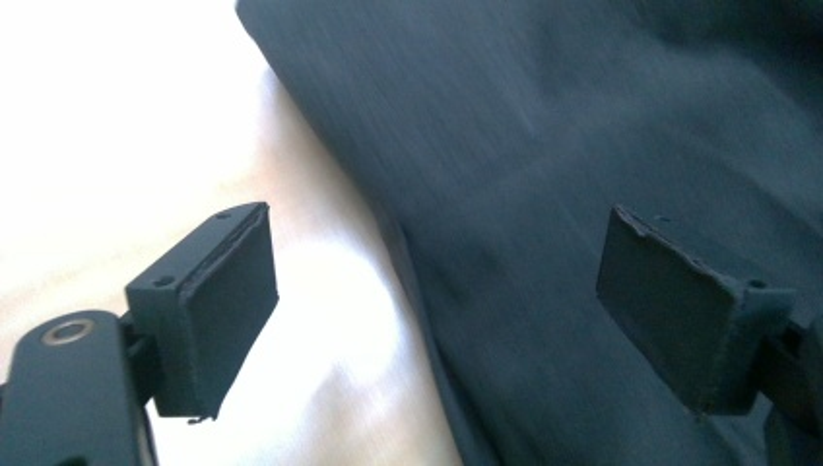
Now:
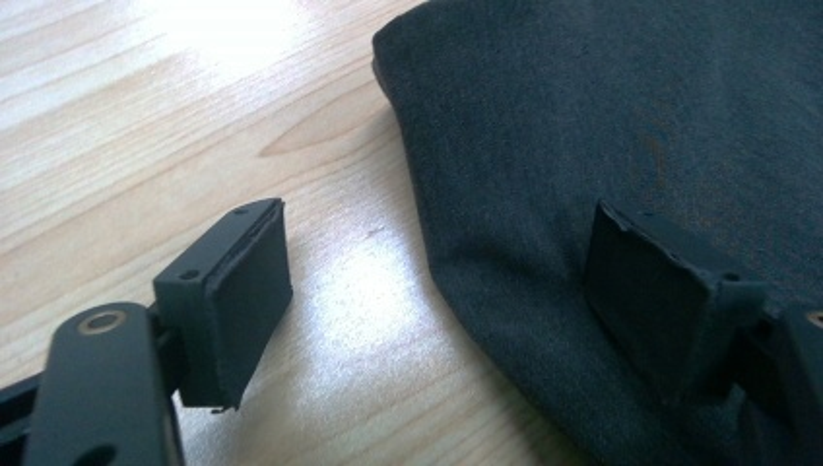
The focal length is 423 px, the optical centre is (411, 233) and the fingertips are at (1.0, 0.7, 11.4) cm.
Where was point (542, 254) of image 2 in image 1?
[347, 120]
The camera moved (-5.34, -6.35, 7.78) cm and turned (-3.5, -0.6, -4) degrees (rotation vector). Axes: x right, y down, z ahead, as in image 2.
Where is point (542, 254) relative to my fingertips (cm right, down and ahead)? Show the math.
Same point in image 1: (347, 120)
Lens distortion: small
Corrected for the turn = (347, 120) rotated by (3.5, 0.6, 4) degrees = (359, 88)
Disparity in x = 359 - 542 = -183 px
Pixels from centre = 359 - 411 = -52 px
Depth = (focal length * move right - pixels from centre * move ahead) / disparity = (423 * (-5.34) - (-52) * 7.78) / (-183) = (-2258.82 - (-404.56)) / (-183) = -1854.26 / (-183) = 10.1 cm
Right of the camera = (x - centre x) * depth / focal length = (542 - 411) * 10.1 / 423 = 3.1 cm
Down from the camera = (y - centre y) * depth / focal length = (254 - 233) * 10.1 / 423 = 0.5 cm
Offset = (right, down, depth) - fingertips = (3.1, 0.5, 10.1) - (1.0, 0.7, 11.4) = (2.1, -0.2, -1.3) cm
Between the fingers? maybe
